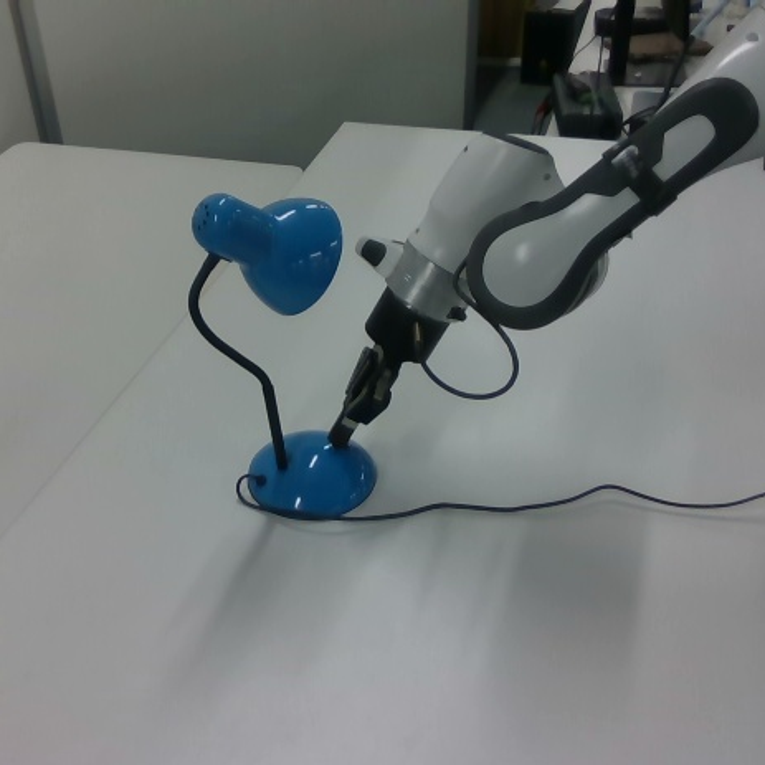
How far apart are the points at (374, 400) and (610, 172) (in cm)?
31.2
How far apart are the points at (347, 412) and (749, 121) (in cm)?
44.8
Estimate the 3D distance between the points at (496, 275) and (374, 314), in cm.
19.0
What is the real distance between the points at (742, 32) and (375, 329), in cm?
40.4
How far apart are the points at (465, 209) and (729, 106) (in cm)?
23.7
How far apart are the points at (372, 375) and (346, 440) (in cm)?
9.1
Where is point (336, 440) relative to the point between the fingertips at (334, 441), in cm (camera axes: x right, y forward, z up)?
0.1, -1.6, 0.2
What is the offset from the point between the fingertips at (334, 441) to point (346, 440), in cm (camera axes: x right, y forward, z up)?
1.1, -1.7, 0.3
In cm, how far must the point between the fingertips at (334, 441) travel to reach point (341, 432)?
2.5
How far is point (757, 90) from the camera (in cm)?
78.1
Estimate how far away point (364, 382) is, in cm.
102.5
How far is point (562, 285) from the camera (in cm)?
82.5
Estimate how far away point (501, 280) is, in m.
0.836
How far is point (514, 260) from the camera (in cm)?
82.8
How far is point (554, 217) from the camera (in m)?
0.822
